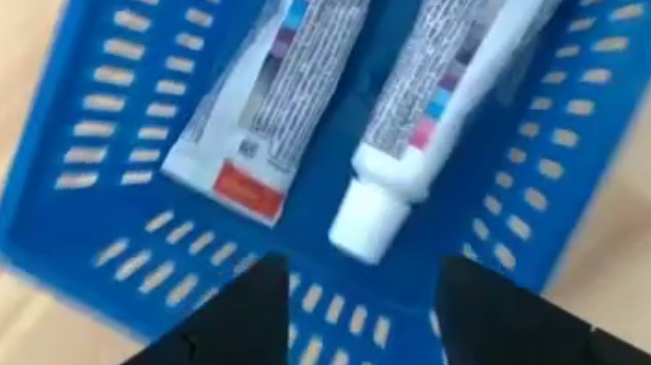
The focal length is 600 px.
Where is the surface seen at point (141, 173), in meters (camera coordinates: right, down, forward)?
(-0.052, -0.003, 0.170)

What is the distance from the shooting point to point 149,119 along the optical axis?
16.3cm

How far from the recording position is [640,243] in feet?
0.533

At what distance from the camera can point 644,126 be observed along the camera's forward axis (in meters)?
0.160

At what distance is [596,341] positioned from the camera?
0.234ft

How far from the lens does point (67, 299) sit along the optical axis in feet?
0.429

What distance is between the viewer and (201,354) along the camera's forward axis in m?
0.069

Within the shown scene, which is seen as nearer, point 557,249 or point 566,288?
point 557,249

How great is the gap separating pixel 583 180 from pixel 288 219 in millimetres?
87

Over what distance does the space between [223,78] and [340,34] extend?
37 millimetres

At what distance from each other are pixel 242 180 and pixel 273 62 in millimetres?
35

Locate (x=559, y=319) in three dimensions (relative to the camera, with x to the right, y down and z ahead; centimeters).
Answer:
(3.0, 1.8, 7.7)

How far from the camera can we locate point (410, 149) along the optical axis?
151mm

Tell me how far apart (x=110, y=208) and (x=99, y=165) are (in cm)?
1.4

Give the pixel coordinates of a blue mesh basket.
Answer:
(125, 84)

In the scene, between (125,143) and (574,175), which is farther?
(125,143)

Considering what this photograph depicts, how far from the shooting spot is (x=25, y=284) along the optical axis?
19.7 cm
